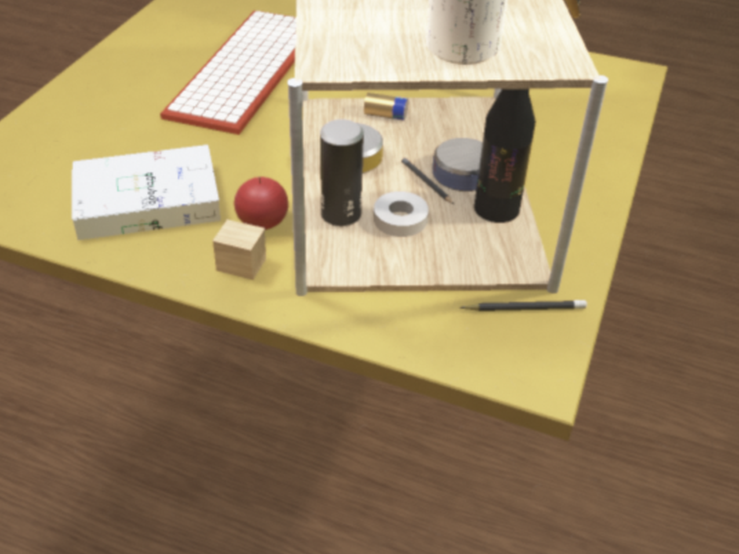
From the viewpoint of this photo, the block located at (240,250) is 1039 millimetres away.
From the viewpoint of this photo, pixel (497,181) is 1099 millimetres away.
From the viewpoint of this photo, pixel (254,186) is 1098 millimetres away.
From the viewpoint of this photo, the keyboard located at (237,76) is 1382 millimetres away.
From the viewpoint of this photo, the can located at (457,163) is 1177 millimetres away.
